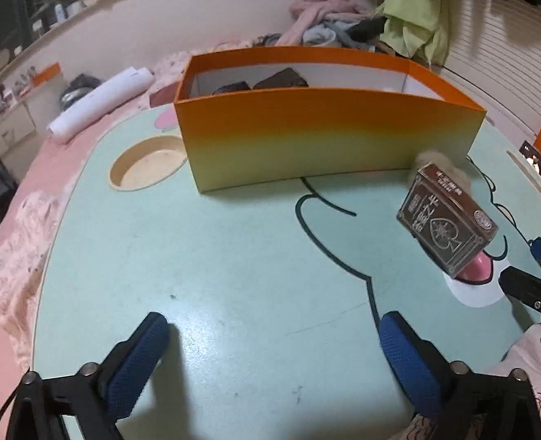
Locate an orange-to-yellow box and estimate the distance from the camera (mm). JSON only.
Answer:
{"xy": [315, 135], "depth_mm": 146}

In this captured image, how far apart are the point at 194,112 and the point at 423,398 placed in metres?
0.160

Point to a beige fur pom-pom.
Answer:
[430, 160]

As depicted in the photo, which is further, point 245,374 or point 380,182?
point 380,182

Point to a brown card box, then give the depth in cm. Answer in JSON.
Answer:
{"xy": [448, 221], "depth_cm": 10.9}

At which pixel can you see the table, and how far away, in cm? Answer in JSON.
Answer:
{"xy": [233, 270], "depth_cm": 13.0}

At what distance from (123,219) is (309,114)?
0.140 meters

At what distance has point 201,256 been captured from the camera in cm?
13.6

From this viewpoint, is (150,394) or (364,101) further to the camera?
(364,101)

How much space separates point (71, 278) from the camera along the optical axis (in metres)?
0.126

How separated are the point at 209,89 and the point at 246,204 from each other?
139mm

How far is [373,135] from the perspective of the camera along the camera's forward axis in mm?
151

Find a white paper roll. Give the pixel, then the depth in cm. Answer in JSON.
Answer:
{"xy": [100, 98], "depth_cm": 82.4}

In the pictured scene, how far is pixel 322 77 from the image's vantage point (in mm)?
230

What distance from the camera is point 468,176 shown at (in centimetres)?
18.9

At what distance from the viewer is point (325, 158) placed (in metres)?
0.162

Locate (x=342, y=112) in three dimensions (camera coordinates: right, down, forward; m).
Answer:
(0.041, -0.063, 0.135)

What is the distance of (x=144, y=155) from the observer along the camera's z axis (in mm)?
225

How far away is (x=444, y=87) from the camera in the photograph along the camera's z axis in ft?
0.596

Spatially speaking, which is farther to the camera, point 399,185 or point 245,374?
point 399,185

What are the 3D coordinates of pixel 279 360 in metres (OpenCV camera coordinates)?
(0.004, 0.062, 0.100)
